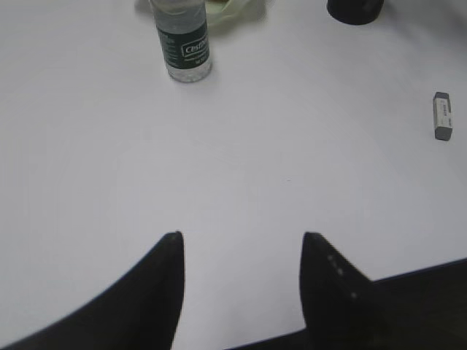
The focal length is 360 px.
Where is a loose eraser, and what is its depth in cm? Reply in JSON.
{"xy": [443, 116], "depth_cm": 41.8}
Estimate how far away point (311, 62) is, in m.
0.481
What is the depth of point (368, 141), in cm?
41.2
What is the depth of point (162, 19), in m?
0.389
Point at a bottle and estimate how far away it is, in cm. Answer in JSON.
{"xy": [184, 44], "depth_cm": 41.1}
